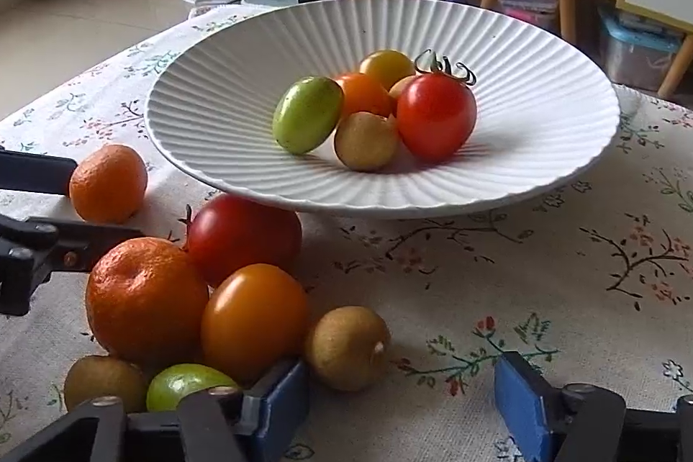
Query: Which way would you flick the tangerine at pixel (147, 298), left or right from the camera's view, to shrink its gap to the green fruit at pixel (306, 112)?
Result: right
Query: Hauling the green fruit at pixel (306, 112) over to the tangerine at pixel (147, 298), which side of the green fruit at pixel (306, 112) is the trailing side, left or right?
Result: right
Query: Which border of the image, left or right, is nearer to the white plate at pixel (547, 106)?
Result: right
